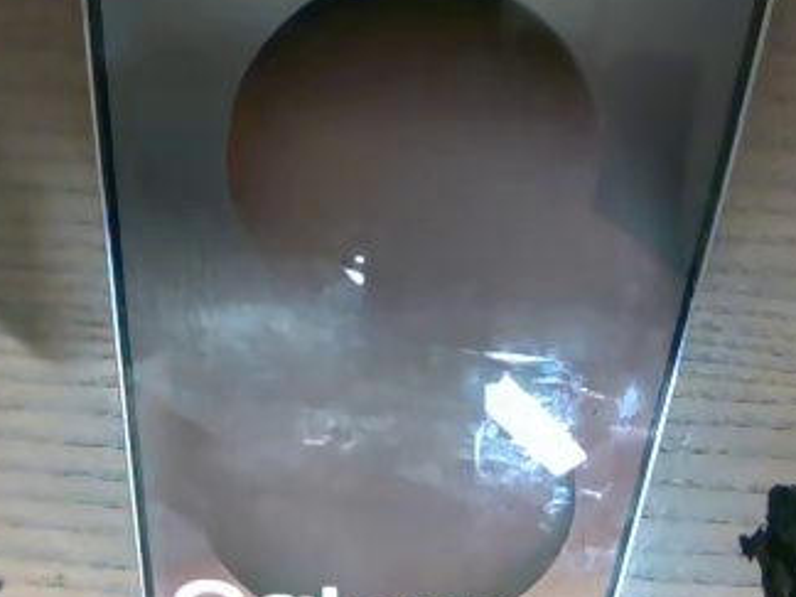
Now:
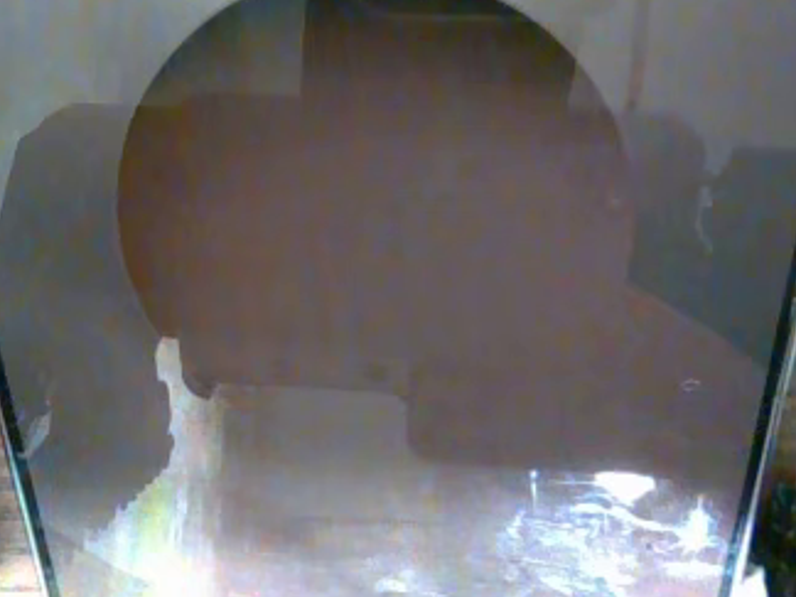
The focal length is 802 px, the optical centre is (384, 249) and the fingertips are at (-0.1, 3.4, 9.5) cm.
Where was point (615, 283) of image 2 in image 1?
[581, 211]
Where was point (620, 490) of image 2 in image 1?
[576, 366]
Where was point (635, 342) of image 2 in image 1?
[592, 256]
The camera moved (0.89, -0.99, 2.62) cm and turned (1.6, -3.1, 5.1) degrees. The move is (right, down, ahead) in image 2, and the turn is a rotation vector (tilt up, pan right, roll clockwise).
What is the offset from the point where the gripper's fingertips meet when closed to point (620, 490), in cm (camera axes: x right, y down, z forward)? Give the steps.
In image 1: (576, 366)
Lens distortion: small
Without the rotation = (576, 366) rotated by (-1.6, 3.1, -5.1) degrees = (634, 371)
Shift in y = 371 - 490 = -119 px
Pixels from centre = 371 - 249 = 122 px
Depth = (focal length × move down - pixels from centre × move ahead) / shift = (802 × (-0.99) - 122 × 2.62) / (-119) = (-793.98 - 319.64) / (-119) = -1113.62 / (-119) = 9.4 cm
Right of the camera = (x - centre x) × depth / focal length = (620 - 384) × 9.4 / 802 = 2.8 cm
Down from the camera = (y - centre y) × depth / focal length = (490 - 249) × 9.4 / 802 = 2.8 cm
From the fingertips = (right, down, depth) - fingertips = (2.8, 2.8, 9.4) - (-0.1, 3.4, 9.5) = (2.9, -0.6, -0.1) cm
If I closed now, would that point be between the fingertips? maybe
